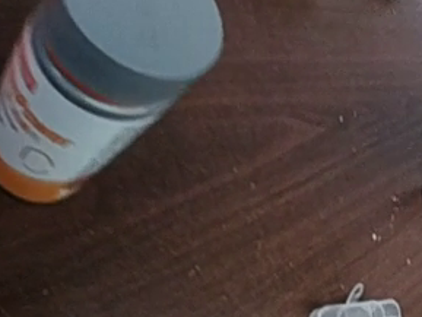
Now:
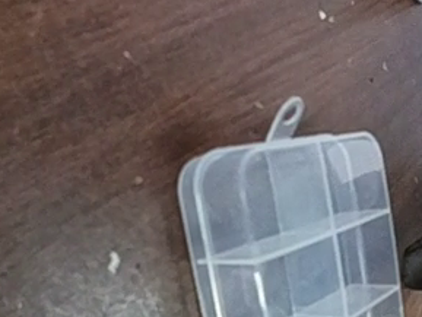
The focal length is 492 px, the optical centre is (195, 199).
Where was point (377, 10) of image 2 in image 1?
[407, 228]
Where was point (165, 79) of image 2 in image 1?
[304, 275]
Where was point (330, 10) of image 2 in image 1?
[379, 233]
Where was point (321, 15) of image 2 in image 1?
[374, 236]
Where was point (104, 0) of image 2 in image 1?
[282, 239]
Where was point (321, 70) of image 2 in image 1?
[372, 267]
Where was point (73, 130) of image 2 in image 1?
[272, 295]
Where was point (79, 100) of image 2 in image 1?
[274, 283]
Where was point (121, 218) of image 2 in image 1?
out of view
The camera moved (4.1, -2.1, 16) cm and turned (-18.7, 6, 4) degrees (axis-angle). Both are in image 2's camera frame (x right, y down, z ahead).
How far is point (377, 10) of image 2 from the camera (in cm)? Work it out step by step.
Match in image 1: (407, 228)
Lens distortion: too large to triangulate
Depth by eye ≈ 19.9 cm
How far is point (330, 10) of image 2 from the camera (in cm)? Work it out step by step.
Match in image 1: (379, 233)
Lens distortion: too large to triangulate
Depth by eye ≈ 17.4 cm
